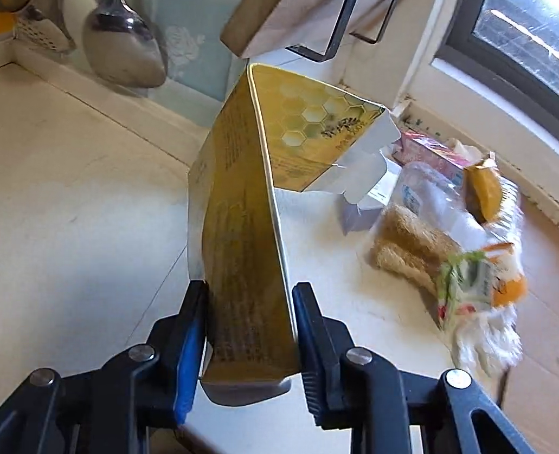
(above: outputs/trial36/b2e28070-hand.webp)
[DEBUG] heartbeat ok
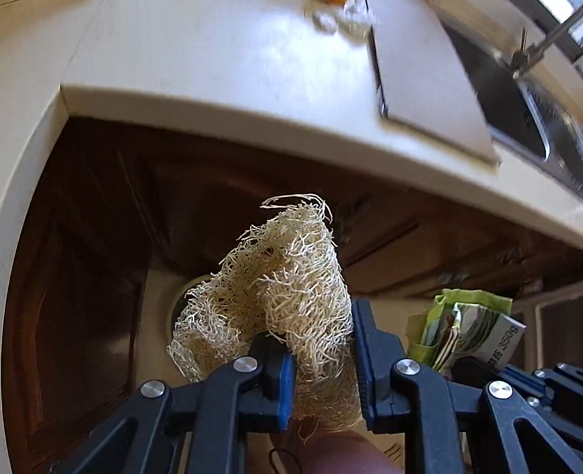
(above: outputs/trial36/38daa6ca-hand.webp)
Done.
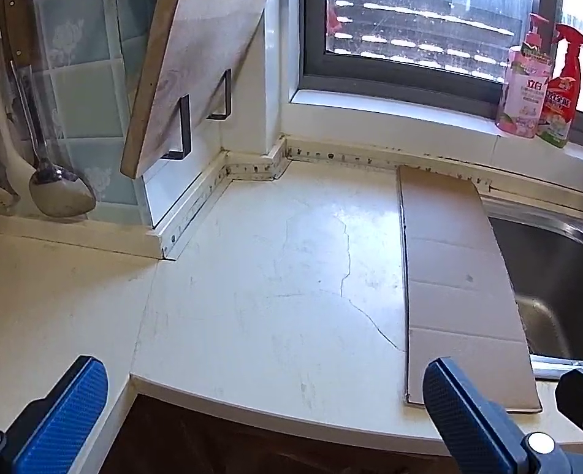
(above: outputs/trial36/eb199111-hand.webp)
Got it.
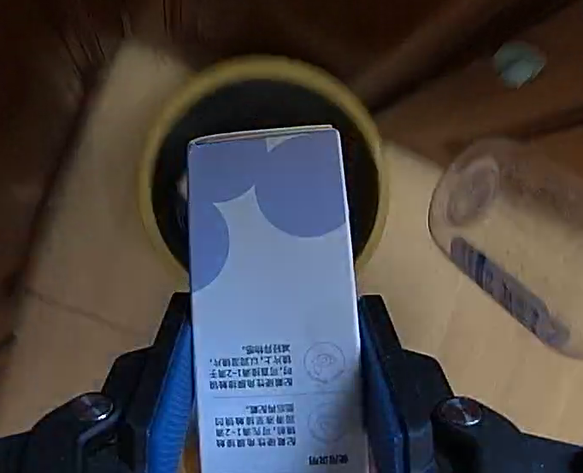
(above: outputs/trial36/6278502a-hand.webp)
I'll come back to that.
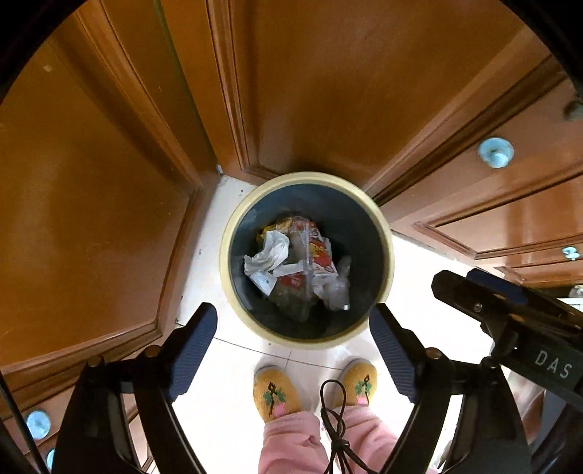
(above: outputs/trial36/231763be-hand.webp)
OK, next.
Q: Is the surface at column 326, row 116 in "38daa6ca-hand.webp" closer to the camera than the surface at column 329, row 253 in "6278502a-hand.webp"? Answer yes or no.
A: No.
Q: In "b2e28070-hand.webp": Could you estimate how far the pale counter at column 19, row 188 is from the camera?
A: 9.6 inches.
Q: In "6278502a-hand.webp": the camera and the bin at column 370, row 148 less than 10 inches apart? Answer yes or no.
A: No.
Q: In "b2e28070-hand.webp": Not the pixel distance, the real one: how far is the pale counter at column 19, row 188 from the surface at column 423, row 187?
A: 15.9 inches.
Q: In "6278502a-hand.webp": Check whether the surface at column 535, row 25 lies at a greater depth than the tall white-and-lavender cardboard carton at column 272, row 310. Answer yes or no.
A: Yes.
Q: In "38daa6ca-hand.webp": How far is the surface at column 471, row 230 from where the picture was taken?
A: 16.0 inches.
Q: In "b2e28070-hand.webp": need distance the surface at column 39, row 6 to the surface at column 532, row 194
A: 30.5 inches.
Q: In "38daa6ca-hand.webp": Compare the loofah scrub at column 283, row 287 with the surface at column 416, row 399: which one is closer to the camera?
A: The surface at column 416, row 399.
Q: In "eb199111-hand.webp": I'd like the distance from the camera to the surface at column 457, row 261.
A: 20.1 inches.
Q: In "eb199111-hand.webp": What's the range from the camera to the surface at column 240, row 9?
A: 16.7 inches.
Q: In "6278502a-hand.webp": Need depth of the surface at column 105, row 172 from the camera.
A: 26.6 inches.
